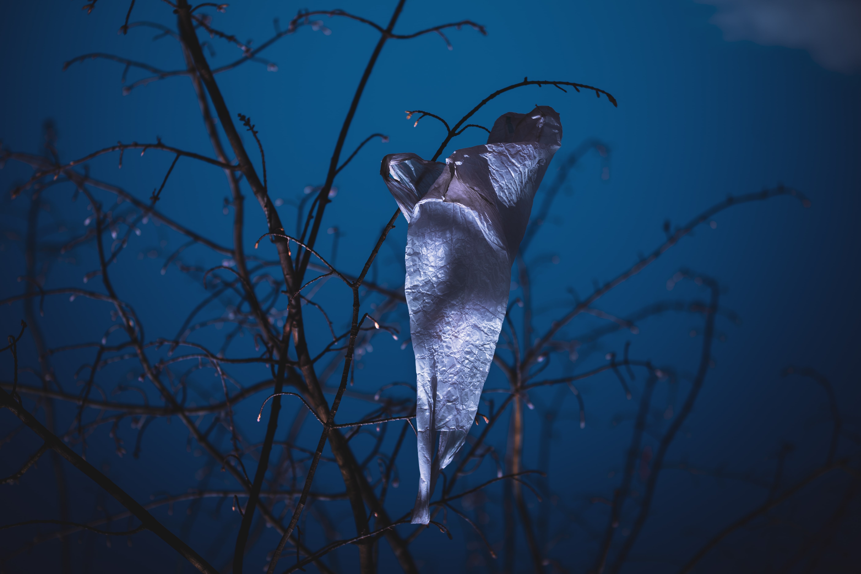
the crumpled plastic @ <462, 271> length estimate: 30 centimeters.
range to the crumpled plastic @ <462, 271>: 40 centimeters.
